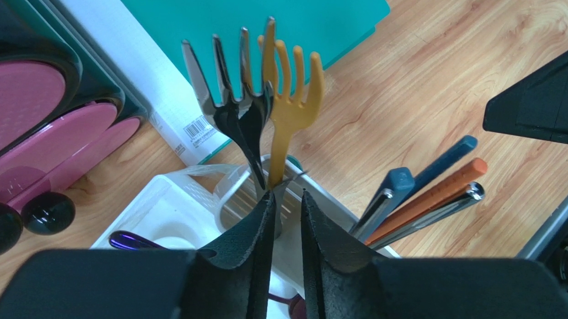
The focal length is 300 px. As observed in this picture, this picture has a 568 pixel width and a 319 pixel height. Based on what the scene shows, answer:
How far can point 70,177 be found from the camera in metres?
0.23

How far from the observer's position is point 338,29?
0.28 m

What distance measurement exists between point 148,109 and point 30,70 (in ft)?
0.47

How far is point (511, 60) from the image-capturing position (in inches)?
13.74

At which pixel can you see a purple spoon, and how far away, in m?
[128,239], 0.179 m

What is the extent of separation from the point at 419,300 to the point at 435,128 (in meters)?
0.33

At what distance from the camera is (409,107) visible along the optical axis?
317 millimetres

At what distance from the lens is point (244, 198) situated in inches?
5.49

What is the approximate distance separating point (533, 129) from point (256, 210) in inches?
4.22

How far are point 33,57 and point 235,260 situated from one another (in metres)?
0.10

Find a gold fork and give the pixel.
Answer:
[292, 98]

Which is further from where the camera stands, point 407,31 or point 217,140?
point 407,31

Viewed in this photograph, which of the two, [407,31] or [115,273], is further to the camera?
[407,31]

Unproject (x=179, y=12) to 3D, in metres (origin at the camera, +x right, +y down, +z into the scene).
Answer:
(-0.088, -0.125, 0.252)

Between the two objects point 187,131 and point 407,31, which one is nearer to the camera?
point 187,131

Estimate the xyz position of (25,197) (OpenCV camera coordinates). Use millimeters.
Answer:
(-169, 25, 195)

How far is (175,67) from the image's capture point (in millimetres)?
251

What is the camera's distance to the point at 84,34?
23.6cm

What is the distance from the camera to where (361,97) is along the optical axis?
30.6 cm
